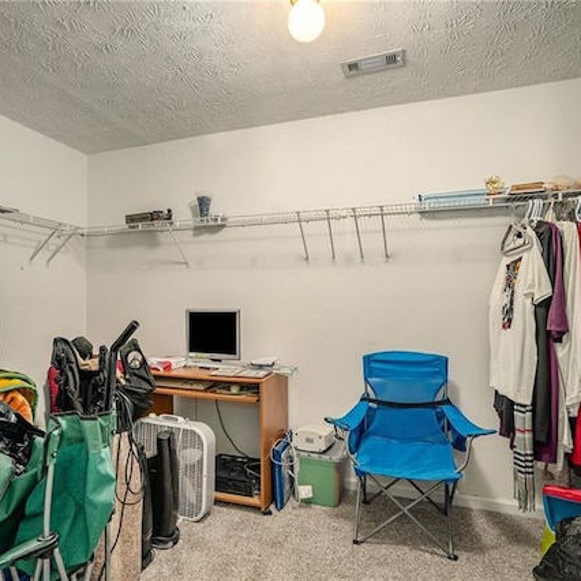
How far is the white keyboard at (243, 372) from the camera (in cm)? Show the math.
Edge pixels: (211, 371), (270, 373)
True size ≈ 38.8 cm
Apparent size = sqrt((270 - 211)^2 + (373 - 371)^2) = 59 px
Focal length ≈ 400 px
Depth = focal length * true size / apparent size = 400 * 38.8 / 59 = 263.1 cm
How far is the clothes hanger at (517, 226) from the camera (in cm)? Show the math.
Edge pixels: (530, 200), (502, 254)
True size ≈ 34.4 cm
Apparent size = sqrt((530 - 502)^2 + (254 - 200)^2) = 61 px
Depth = focal length * true size / apparent size = 400 * 34.4 / 61 = 225.6 cm
